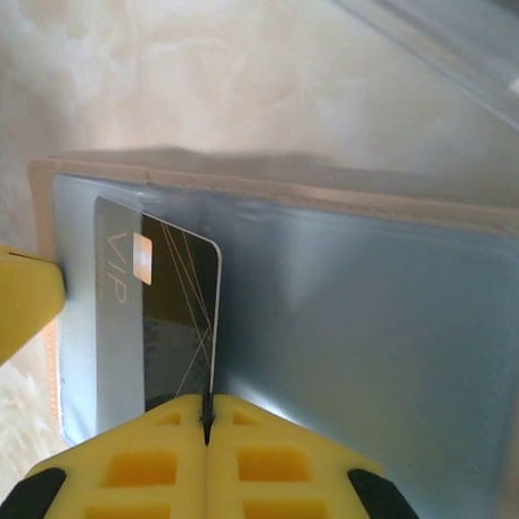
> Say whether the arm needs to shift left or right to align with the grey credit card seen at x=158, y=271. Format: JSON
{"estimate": "left"}
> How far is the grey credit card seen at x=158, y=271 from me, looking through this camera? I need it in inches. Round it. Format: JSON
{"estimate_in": 5}
